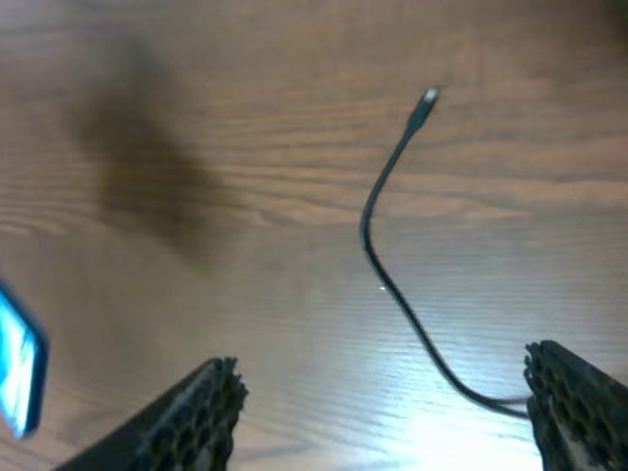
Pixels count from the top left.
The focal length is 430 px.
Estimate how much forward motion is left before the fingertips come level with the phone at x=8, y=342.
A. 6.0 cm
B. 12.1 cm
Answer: B
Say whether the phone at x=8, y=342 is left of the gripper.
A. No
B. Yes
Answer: B
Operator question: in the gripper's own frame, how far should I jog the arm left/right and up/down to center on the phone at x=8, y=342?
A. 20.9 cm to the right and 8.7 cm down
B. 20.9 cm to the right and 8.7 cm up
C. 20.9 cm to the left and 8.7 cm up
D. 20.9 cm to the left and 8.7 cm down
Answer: D
